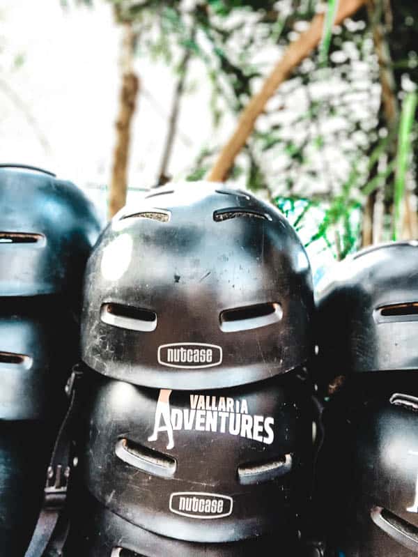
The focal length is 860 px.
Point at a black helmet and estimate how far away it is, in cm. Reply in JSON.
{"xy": [196, 291], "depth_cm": 79.2}
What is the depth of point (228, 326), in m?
0.799
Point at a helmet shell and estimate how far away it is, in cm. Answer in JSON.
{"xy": [203, 457], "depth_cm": 78.1}
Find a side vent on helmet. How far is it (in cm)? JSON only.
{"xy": [250, 317], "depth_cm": 81.9}
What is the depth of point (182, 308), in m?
0.791
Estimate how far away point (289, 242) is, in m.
0.845
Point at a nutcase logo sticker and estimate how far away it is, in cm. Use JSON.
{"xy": [200, 505], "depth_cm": 77.7}
